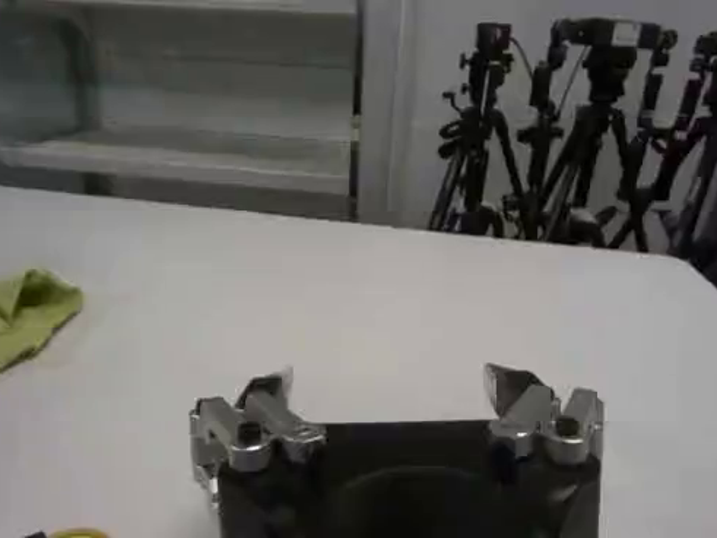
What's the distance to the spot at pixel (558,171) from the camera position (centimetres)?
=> Around 111.8 cm.
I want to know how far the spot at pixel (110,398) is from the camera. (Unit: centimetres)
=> I'd estimate 30.8 cm.
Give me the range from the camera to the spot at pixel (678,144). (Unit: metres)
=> That's 1.131 m.
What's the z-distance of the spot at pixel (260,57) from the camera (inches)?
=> Around 54.0 in.
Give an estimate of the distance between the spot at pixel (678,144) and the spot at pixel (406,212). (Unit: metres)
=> About 0.776 m.
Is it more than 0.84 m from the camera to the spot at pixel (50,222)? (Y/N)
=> N.
